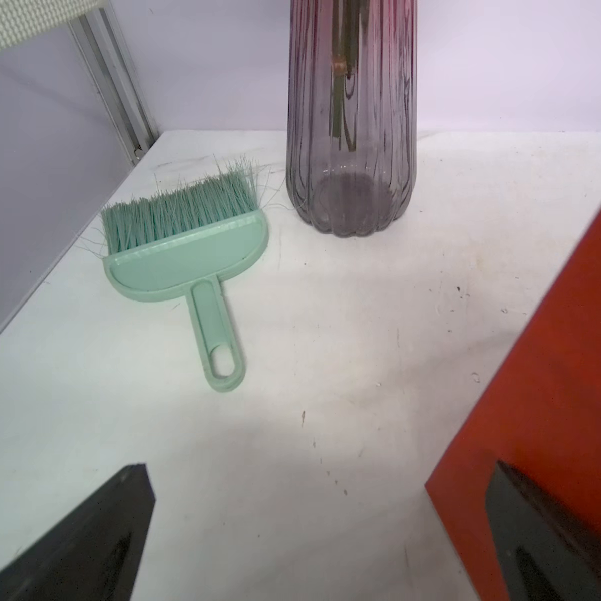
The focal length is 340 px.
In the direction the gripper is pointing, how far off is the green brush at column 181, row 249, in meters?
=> 0.183 meters.
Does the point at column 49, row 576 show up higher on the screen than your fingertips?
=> No.
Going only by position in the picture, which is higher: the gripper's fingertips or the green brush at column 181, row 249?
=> The green brush at column 181, row 249.
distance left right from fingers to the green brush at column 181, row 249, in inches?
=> 4.5 inches left.
